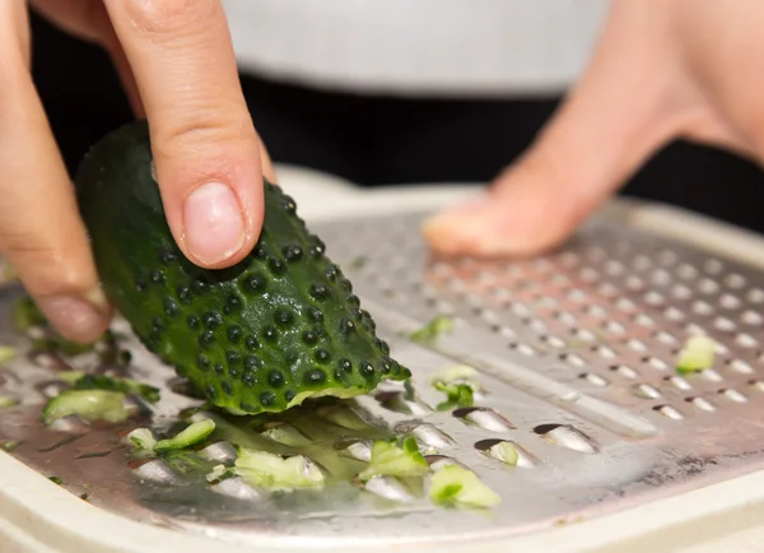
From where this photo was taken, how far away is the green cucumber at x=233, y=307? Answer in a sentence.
The range from the camera to the green cucumber at x=233, y=307 is 25.9 cm.
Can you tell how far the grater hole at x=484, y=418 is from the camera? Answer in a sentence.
The distance from the camera to the grater hole at x=484, y=418 is 26.7 cm.
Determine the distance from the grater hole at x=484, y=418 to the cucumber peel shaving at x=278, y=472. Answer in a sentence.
The distance separating the grater hole at x=484, y=418 and the cucumber peel shaving at x=278, y=472 is roughly 4.1 cm.
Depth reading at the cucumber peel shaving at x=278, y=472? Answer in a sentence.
The camera sees the cucumber peel shaving at x=278, y=472 at a depth of 24.3 cm.
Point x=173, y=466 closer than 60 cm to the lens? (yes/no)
Yes
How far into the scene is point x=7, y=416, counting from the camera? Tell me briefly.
The distance from the camera to point x=7, y=416 is 27.1 cm.
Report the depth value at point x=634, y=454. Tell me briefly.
The depth at point x=634, y=454 is 25.3 cm.
